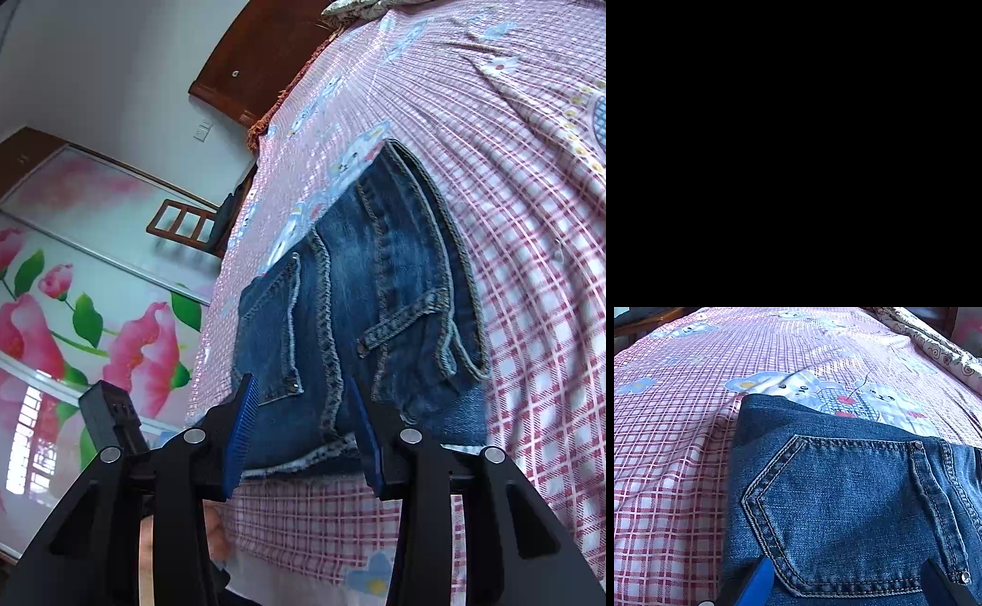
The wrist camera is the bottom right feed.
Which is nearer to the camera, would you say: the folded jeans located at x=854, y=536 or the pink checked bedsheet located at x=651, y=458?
folded jeans
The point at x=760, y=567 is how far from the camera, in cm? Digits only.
9.3
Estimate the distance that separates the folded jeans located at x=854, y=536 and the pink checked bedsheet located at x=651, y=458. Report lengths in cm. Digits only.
17.2
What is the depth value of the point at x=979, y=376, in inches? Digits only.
24.8
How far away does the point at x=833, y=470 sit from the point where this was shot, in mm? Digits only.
150
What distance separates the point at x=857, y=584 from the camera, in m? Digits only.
0.103
